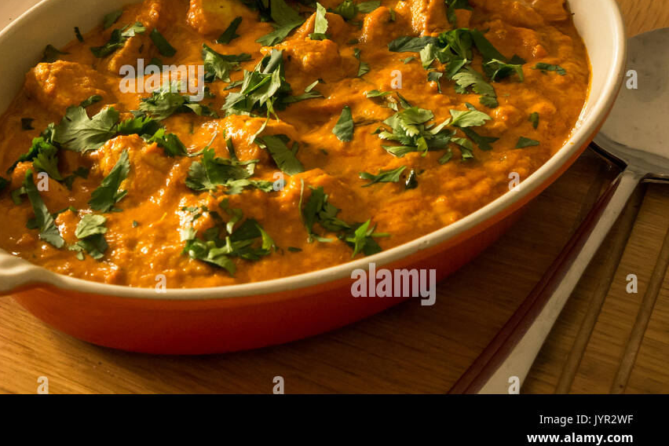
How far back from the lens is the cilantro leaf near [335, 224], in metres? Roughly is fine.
around 0.53 metres
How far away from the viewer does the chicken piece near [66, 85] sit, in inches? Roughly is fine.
around 24 inches
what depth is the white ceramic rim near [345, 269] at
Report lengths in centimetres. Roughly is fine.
around 48 centimetres
